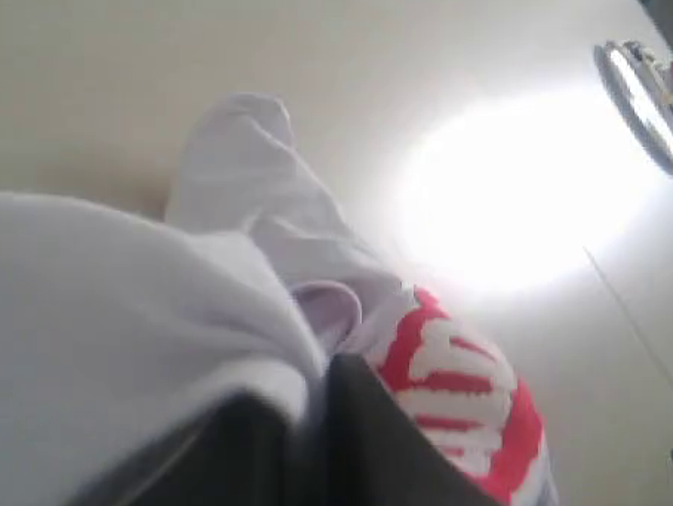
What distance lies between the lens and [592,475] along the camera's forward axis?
0.533 m

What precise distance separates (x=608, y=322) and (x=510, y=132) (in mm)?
205

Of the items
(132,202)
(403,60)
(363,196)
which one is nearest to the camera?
(132,202)

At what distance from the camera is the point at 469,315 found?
0.509m

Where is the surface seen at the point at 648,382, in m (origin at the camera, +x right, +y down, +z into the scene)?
(0.288, 0.119, 0.687)

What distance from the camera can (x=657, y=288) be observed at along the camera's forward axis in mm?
842

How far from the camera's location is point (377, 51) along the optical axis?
0.605m

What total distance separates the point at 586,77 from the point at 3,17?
0.866 meters

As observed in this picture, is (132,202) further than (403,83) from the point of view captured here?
No

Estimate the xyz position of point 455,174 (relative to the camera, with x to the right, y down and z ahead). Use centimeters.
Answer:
(9.8, -6.4, 60.0)

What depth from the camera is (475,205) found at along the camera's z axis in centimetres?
59.6

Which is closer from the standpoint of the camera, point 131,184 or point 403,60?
point 131,184

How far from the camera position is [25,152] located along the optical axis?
1.029ft

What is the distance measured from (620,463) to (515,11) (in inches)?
23.68

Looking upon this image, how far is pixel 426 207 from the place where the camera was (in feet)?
1.762

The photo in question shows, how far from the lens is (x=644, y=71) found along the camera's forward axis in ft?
4.331

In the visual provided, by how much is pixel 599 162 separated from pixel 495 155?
28.2 cm

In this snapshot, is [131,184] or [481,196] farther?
[481,196]

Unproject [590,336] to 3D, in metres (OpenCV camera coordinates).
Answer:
(0.220, 0.072, 0.640)

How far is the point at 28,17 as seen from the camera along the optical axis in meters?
0.353

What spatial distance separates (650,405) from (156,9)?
1.744 ft

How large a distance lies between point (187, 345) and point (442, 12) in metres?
0.694

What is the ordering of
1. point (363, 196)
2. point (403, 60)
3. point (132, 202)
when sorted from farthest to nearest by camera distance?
point (403, 60) > point (363, 196) > point (132, 202)
